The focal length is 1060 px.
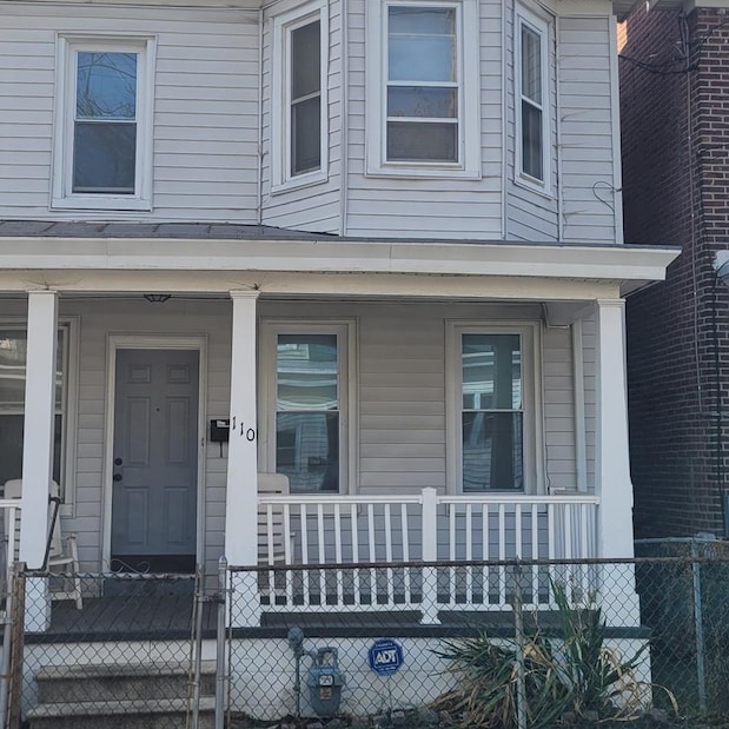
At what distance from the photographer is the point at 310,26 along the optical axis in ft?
31.5

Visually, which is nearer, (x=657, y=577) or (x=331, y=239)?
(x=331, y=239)

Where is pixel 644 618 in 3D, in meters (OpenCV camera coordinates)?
(2.46, 2.23, 9.53)

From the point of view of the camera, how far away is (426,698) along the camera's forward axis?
24.8ft

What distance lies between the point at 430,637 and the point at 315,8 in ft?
18.2

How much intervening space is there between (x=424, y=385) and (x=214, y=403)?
77.1 inches

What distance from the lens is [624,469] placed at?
8127mm

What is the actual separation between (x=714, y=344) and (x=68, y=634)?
633 centimetres

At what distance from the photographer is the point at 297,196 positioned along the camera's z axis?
9.44 metres

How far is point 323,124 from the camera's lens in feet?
30.5

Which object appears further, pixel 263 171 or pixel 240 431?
pixel 263 171

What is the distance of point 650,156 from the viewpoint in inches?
454

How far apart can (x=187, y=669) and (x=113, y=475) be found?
112 inches

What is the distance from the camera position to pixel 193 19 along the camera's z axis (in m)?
9.85

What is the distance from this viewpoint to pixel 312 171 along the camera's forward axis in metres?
9.40

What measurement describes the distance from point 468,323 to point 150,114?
140 inches

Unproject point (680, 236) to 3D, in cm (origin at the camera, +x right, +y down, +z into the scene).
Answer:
(316, -129, 1071)

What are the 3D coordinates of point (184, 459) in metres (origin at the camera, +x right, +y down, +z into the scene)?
(-1.68, 0.89, 9.90)

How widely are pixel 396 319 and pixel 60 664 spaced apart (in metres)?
4.40

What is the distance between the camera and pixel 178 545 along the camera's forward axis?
9807 mm

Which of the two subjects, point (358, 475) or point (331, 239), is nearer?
point (331, 239)
